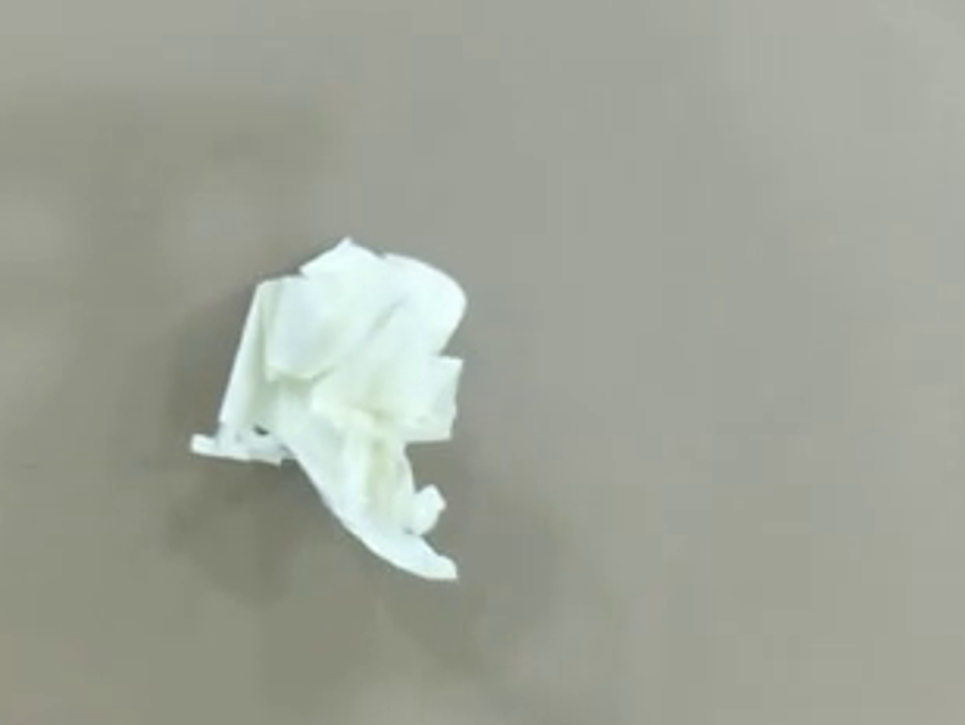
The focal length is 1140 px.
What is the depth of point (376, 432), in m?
0.236
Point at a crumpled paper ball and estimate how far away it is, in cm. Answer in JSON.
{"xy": [348, 407], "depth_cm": 23.3}
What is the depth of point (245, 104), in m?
0.241
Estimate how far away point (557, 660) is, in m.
0.270
